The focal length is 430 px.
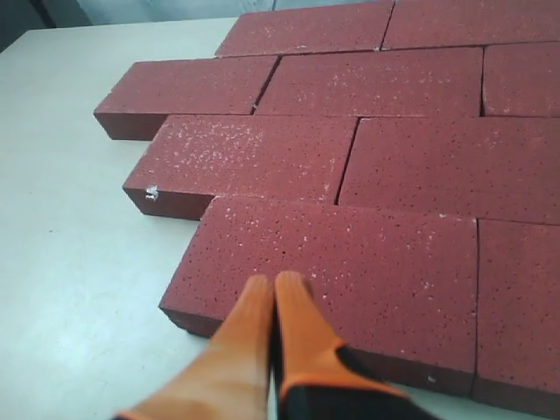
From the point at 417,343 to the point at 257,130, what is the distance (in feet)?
0.92

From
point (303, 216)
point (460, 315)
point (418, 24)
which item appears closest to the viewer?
point (460, 315)

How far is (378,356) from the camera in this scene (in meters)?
0.29

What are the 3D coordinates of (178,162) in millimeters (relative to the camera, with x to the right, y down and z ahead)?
(-111, -32, 480)

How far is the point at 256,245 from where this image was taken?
37.6cm

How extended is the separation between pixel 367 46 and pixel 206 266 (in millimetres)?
335

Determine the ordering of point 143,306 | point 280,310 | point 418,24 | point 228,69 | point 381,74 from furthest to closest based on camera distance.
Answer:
1. point 228,69
2. point 418,24
3. point 381,74
4. point 143,306
5. point 280,310

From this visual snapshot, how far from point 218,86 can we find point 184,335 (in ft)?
1.04

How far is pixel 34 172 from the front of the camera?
24.95 inches

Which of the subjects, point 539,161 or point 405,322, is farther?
point 539,161

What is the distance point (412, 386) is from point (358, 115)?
261 mm

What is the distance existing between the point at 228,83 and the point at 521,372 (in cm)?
44.2

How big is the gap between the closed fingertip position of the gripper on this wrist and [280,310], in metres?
0.03

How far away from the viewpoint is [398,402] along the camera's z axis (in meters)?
0.06

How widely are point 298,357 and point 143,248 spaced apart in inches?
16.97

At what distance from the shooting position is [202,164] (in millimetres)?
466

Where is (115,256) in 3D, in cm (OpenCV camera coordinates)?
(-18.1, 7.3, 48.1)

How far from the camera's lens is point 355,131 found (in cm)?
44.0

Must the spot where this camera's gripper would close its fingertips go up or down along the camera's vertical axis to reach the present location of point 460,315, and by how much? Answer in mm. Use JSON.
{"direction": "down", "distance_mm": 51}

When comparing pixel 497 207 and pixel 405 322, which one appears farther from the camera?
pixel 497 207

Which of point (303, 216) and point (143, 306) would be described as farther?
point (143, 306)

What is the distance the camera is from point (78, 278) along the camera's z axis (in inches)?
18.67

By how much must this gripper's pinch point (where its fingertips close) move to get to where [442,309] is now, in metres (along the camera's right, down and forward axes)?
(0.113, 0.049, 0.178)

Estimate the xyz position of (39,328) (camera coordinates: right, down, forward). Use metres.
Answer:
(-0.243, 0.139, 0.442)

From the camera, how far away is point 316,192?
0.40m

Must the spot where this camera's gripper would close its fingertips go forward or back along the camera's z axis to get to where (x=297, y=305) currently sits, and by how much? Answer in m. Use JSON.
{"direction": "back", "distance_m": 0.024}

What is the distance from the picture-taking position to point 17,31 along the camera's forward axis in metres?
1.10
